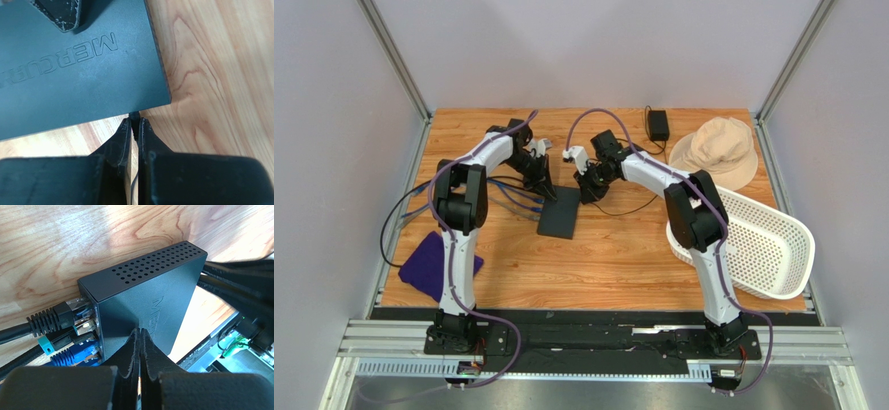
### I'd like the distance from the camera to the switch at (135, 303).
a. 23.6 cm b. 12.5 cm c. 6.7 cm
b.

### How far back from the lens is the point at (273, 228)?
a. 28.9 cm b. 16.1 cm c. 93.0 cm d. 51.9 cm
a.

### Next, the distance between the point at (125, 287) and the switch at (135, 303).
1.8 cm

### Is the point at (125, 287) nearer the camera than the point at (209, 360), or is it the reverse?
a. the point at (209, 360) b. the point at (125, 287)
b.

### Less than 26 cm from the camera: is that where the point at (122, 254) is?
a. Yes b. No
a.

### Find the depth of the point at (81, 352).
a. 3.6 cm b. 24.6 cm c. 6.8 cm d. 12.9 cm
d.

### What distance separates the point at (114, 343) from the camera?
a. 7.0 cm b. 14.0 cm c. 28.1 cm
b.

